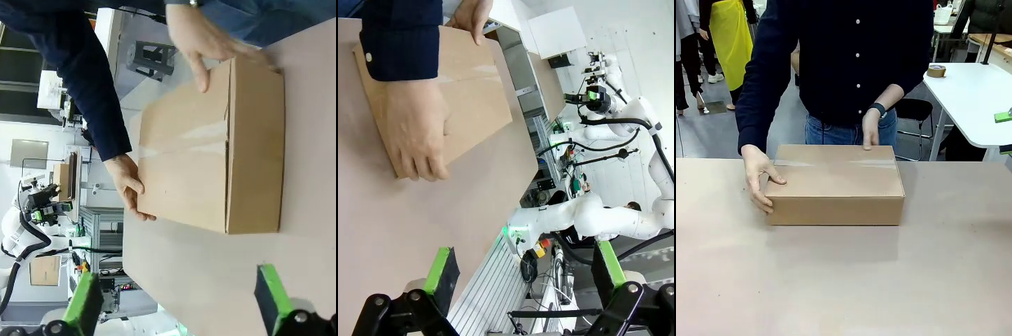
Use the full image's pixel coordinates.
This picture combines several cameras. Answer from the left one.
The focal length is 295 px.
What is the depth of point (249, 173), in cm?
38.8
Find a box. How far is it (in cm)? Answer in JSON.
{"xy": [218, 161], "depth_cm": 38.9}
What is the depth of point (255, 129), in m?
0.39
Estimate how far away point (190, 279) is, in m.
0.65
